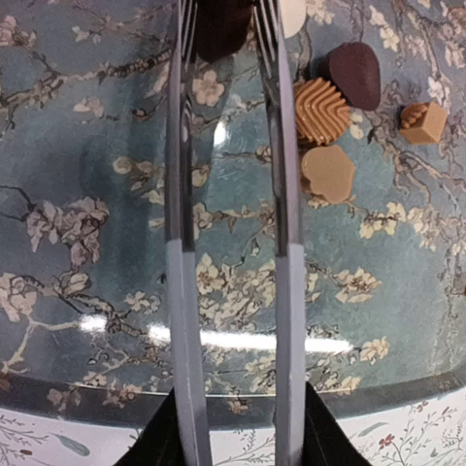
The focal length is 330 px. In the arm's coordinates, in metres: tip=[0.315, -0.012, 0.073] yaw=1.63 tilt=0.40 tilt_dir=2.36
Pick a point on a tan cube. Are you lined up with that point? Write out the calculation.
Tan cube: at (424, 120)
Spot straight below the gripper: (202, 314)
Offset right in the picture ≈ 0.112 m
Offset up in the picture ≈ 0.096 m
Picture right, in the arm's axes = (cos(yaw), sin(yaw)) = (cos(1.63), sin(1.63)) = (-0.059, 0.998)
Picture up, in the arm's axes = (-sin(yaw), cos(yaw)) = (-0.998, -0.059)
Move = offset right × picture right + offset up × picture up = 0.112 × (-0.059, 0.998) + 0.096 × (-0.998, -0.059) = (-0.102, 0.106) m
Goal = tip + move = (0.315, -0.012) + (-0.102, 0.106) = (0.213, 0.094) m
Length of the move = √((-0.102)² + 0.106²) = 0.147 m
Lined up (within 0.02 m)? 0.147 ≥ 0.02, so no
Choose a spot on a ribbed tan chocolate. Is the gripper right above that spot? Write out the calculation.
Ribbed tan chocolate: at (320, 109)
Spot straight below the gripper: (202, 314)
Offset right in the picture ≈ 0.049 m
Offset up in the picture ≈ 0.093 m
Picture right, in the arm's axes = (cos(yaw), sin(yaw)) = (cos(1.63), sin(1.63)) = (-0.059, 0.998)
Picture up, in the arm's axes = (-sin(yaw), cos(yaw)) = (-0.998, -0.059)
Move = offset right × picture right + offset up × picture up = 0.049 × (-0.059, 0.998) + 0.093 × (-0.998, -0.059) = (-0.096, 0.043) m
Goal = tip + move = (0.315, -0.012) + (-0.096, 0.043) = (0.219, 0.031) m
Length of the move = √((-0.096)² + 0.043²) = 0.105 m
Lined up (within 0.02 m)? 0.105 ≥ 0.02, so no
